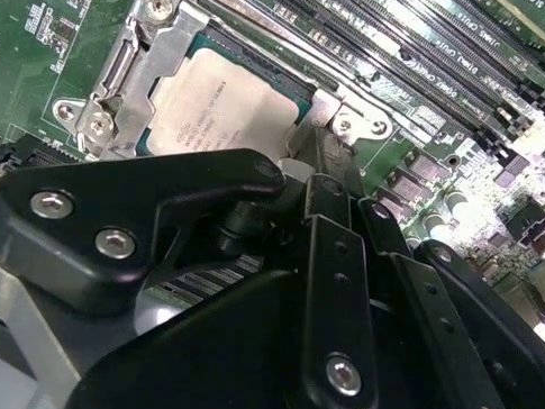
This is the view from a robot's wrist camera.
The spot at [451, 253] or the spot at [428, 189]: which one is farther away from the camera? the spot at [428, 189]
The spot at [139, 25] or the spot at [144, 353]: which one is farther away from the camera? the spot at [139, 25]
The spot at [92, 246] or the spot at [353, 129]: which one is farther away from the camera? the spot at [353, 129]
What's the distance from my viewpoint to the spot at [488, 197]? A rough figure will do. ~17 cm
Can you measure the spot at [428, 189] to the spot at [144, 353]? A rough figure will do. ~13 cm
